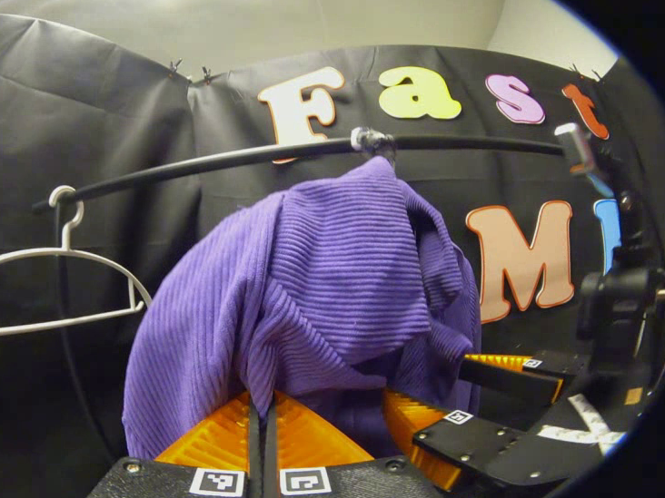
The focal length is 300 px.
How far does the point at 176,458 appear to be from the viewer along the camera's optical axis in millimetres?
61

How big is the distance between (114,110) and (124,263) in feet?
1.436

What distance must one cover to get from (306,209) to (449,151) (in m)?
0.644

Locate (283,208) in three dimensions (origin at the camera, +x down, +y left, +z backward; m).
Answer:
(-0.022, 0.022, -0.135)

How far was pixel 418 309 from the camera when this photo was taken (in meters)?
0.130

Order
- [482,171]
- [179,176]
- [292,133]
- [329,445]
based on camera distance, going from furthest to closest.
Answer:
[292,133], [482,171], [179,176], [329,445]

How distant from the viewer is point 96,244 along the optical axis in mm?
398

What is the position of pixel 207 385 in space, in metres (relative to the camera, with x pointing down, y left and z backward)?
(0.066, 0.049, -0.101)

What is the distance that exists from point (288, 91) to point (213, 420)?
87.2cm

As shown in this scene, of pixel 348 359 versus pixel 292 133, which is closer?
pixel 348 359

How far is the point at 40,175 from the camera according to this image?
28.7cm

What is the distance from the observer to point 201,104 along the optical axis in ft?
2.639

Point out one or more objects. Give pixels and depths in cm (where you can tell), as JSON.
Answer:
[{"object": "black rail", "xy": [228, 164], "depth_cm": 24.7}, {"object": "empty white hanger", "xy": [36, 289]}, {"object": "purple ribbed shirt", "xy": [319, 289], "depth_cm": 12.4}]

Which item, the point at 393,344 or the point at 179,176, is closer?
the point at 393,344

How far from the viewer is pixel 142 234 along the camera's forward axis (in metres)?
0.513

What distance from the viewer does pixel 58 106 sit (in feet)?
1.033

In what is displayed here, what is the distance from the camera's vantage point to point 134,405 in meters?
0.093

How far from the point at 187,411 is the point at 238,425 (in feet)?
0.087
